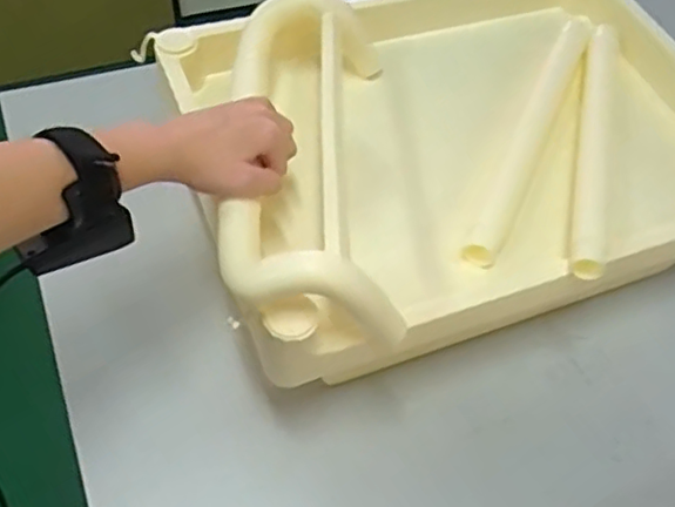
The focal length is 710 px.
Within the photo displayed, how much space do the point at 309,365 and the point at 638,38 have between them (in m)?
0.46

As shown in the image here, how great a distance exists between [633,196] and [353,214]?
0.25 metres

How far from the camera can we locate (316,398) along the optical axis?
0.59 meters

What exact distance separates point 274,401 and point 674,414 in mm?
348

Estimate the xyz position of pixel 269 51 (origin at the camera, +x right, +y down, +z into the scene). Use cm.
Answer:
(-6.0, -17.9, 63.2)

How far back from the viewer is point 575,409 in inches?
23.57

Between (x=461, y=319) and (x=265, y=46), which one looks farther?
(x=265, y=46)

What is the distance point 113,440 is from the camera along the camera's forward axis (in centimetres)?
56.3

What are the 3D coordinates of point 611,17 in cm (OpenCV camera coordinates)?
(27.3, -23.6, 69.8)

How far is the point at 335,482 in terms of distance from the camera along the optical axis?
568 millimetres

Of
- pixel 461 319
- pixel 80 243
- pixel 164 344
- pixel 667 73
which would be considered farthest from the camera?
pixel 667 73

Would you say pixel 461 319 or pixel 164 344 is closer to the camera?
pixel 461 319

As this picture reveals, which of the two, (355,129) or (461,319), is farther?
(355,129)

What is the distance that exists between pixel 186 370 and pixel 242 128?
21.6 centimetres

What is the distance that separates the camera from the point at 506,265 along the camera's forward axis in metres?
0.56

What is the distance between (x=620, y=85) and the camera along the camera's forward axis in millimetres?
667

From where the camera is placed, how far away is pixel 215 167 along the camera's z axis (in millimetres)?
472

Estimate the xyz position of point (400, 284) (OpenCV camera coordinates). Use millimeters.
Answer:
(48, 24, 529)

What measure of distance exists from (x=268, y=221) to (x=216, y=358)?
0.410 feet

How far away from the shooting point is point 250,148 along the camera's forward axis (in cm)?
48.4

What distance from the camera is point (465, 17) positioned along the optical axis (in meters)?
0.74

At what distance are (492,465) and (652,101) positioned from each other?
0.37m

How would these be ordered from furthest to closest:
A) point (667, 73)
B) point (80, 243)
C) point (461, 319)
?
point (667, 73) → point (461, 319) → point (80, 243)
